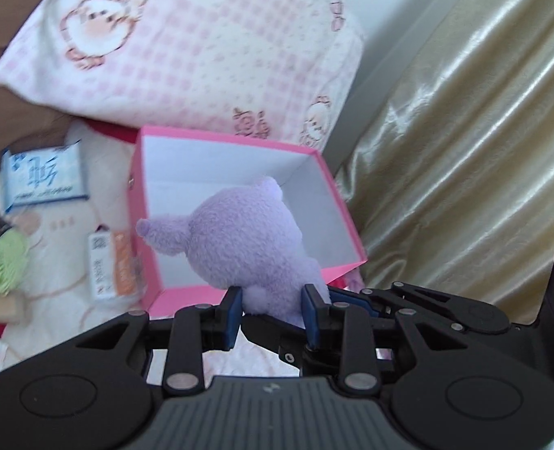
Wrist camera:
the spot at pixel [337, 341] camera range:
106 mm
est. distance the spot at pixel [337, 341] to the spot at pixel [410, 303]:
95 mm
the spot at pixel [394, 11] camera range:
693 mm
depth of the spot at pixel [16, 302]:
227 mm
the spot at pixel [410, 303] depth:
176 mm
